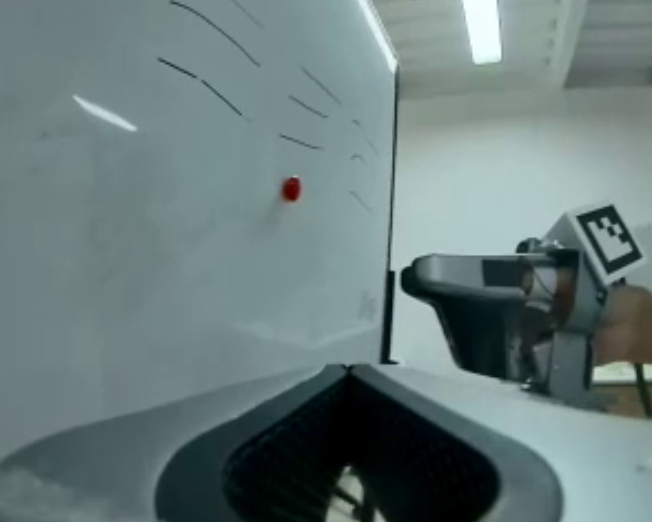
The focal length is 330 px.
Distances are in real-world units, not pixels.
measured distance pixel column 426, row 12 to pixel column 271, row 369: 2.456 metres.
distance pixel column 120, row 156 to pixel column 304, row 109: 0.264 metres.
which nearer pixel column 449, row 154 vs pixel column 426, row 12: Pixel column 426, row 12.
